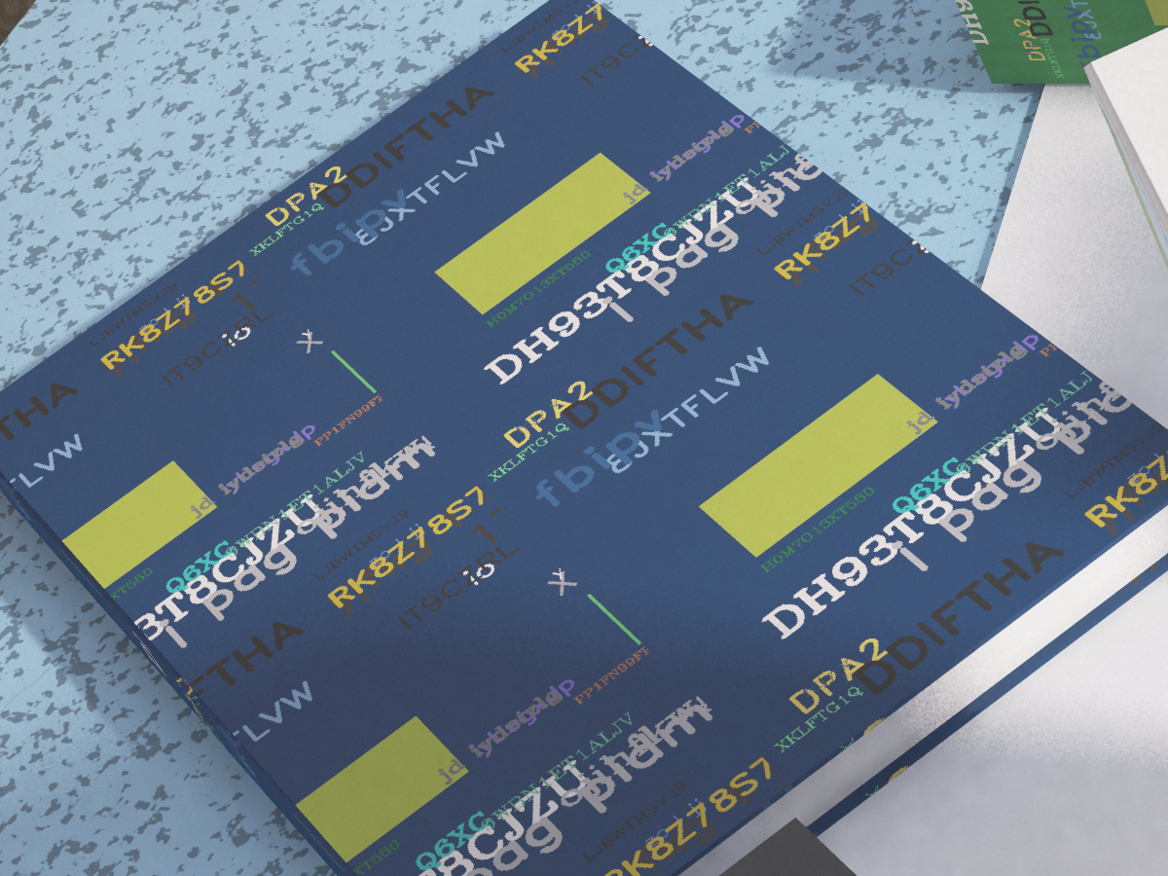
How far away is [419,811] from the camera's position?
2.369ft

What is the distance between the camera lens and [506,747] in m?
0.725

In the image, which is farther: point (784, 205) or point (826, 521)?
point (784, 205)

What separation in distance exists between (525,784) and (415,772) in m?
0.021

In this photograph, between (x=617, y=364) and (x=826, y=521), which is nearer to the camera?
(x=826, y=521)

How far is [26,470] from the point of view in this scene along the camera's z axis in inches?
32.36

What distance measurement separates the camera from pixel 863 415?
0.747 metres

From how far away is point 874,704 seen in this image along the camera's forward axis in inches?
27.58

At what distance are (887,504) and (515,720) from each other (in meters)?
0.066

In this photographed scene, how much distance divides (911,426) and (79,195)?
0.222m

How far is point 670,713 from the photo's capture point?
716 mm

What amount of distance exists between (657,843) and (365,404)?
129 millimetres

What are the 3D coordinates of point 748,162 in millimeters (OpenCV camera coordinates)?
(28, -47, 805)

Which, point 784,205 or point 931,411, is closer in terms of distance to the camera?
point 931,411

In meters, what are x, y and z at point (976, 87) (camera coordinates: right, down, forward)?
(0.068, -0.060, 0.819)

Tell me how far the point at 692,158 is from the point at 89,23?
0.179 metres

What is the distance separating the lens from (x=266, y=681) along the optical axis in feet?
2.485

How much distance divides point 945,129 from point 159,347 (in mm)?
143

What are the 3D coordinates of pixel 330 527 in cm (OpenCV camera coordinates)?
(-4.2, 1.5, 77.9)

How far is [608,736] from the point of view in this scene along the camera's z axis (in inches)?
28.25

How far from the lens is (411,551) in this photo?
76.6 cm
